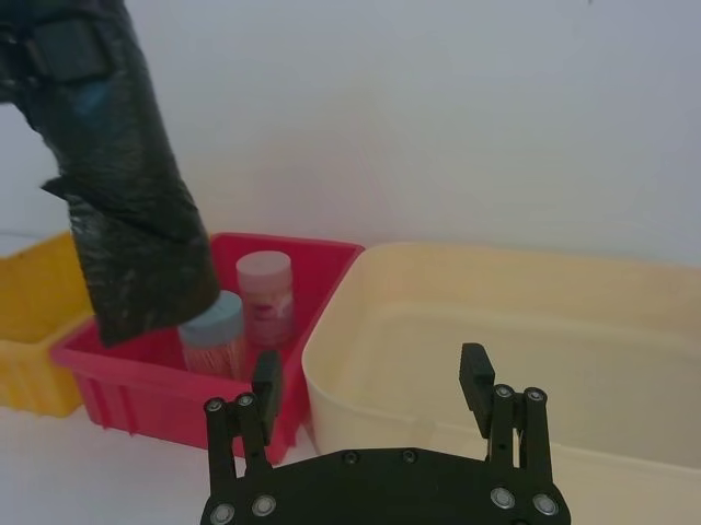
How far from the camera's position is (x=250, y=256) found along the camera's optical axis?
0.396 meters

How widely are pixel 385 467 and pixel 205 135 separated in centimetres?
48.1

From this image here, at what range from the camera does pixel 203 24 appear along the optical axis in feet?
1.482

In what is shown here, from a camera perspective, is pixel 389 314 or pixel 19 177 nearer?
pixel 389 314

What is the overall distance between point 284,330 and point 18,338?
0.873 feet

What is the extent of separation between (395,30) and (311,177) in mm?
177

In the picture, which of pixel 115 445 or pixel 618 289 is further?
pixel 618 289

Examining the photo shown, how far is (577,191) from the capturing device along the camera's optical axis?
43.7 cm

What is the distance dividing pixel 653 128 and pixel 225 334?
422 mm

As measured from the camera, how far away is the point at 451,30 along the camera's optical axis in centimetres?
40.0

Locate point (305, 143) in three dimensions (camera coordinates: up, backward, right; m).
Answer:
(0.133, -0.482, -0.053)

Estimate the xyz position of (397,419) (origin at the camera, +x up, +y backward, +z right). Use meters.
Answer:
(-0.081, -0.222, 0.023)

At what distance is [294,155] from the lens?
491 mm

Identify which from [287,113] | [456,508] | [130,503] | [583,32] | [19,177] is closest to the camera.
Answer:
[456,508]

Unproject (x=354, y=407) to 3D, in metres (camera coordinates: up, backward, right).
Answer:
(-0.078, -0.232, 0.001)

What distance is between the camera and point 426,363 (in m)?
0.397

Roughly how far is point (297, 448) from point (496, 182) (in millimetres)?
324

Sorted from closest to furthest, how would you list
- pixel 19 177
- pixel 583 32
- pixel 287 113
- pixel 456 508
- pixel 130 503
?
pixel 456 508 < pixel 130 503 < pixel 583 32 < pixel 287 113 < pixel 19 177

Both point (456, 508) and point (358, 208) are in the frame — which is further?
point (358, 208)

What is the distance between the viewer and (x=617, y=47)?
0.375 metres

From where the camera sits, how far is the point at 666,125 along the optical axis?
1.287ft

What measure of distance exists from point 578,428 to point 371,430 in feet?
0.659

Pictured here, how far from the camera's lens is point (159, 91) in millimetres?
495
